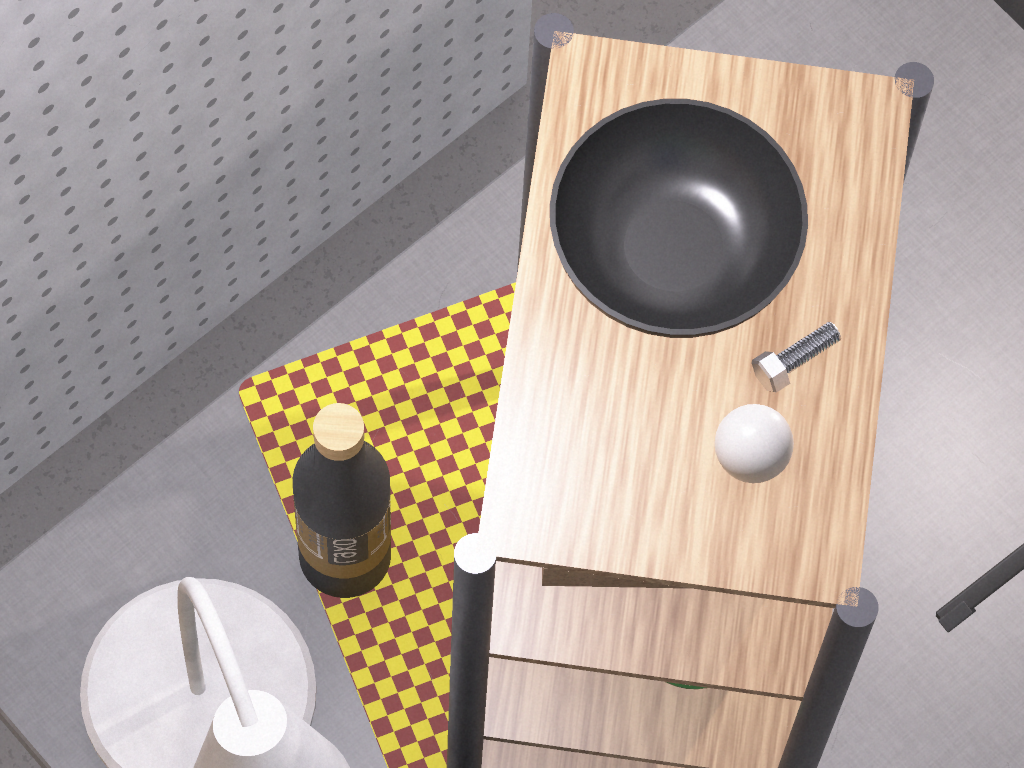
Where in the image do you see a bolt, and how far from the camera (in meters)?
(793, 357), 1.829 meters

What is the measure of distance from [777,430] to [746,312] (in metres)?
0.063

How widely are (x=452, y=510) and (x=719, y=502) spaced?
1.775ft

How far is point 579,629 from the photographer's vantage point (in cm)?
195.8

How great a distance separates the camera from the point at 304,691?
226.9cm

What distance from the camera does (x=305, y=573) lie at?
7.571 ft

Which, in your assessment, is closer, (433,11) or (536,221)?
(536,221)

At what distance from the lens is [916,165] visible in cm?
243.6

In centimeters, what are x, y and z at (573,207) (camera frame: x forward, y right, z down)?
(184.9, 3.2, -9.1)

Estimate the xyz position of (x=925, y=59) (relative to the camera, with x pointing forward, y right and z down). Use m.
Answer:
(2.466, 0.285, -0.224)

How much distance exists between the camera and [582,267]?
1.841 meters

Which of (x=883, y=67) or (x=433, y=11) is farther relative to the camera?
(x=433, y=11)

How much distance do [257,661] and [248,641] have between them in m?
0.015

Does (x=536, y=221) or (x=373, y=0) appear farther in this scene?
(x=373, y=0)

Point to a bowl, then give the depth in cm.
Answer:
(678,217), 186.7 cm

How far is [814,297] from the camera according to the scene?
1857mm

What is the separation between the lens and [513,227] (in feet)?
7.911

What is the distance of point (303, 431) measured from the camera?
2352mm

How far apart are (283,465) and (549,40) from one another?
0.524m
